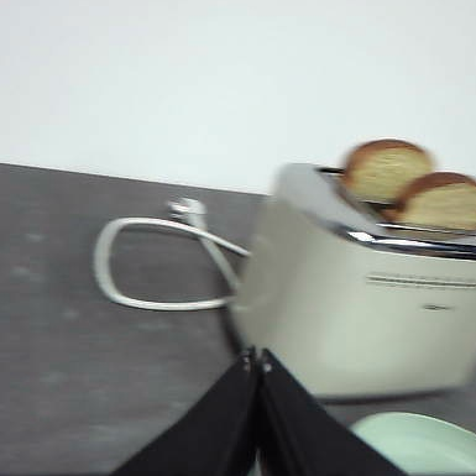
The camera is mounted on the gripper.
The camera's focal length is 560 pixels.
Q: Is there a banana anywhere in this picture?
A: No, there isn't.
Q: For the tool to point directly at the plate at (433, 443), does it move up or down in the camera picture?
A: Down.
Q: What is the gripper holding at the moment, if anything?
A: Nothing, it looks empty.
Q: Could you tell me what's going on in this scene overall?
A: A cream-colored toaster with bread sticking out of the top sits on a dark surface in front of a plain white wall. A white cord with a plug lies loosely beside it. The dark tips of a gripper and part of a pale green dish show at the bottom.
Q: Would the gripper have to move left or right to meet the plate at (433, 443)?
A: Right.
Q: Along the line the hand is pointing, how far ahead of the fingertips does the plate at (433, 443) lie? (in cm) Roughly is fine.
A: 29 centimeters.
